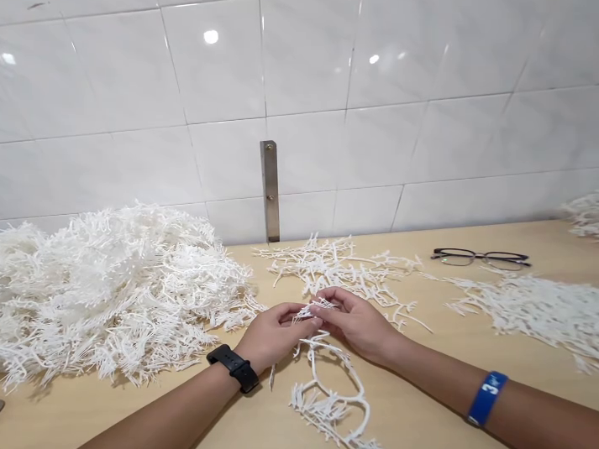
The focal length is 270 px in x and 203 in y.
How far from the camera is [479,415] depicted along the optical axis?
0.262 m

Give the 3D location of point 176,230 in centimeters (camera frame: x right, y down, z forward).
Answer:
(-23.5, 1.2, 48.1)

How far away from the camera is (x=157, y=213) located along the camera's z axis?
18.89 inches

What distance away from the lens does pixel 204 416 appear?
0.706 ft

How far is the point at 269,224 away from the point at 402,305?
14.17 inches

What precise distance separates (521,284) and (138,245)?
2.015 feet

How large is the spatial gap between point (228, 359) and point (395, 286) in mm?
347

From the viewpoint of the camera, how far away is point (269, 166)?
576mm

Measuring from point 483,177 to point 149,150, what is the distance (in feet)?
2.407

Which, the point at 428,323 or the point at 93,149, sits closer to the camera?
the point at 428,323

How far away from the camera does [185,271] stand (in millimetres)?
379

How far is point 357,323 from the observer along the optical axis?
32.3 centimetres

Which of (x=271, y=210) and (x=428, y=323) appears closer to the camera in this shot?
(x=428, y=323)

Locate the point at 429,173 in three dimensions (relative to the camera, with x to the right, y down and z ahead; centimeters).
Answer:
(27.2, -14.2, 69.3)

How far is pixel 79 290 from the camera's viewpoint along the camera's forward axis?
0.850ft

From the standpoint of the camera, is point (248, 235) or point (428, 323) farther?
point (248, 235)

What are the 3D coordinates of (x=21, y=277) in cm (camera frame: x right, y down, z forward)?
(-40.1, 9.8, 29.9)

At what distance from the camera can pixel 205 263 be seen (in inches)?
15.77

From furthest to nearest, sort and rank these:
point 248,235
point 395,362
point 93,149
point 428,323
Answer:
point 248,235, point 93,149, point 428,323, point 395,362

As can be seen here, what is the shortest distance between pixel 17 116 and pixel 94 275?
456 mm

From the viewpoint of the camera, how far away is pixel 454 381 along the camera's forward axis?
0.915 feet

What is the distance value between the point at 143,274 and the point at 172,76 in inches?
17.70

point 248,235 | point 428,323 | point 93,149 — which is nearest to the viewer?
point 428,323
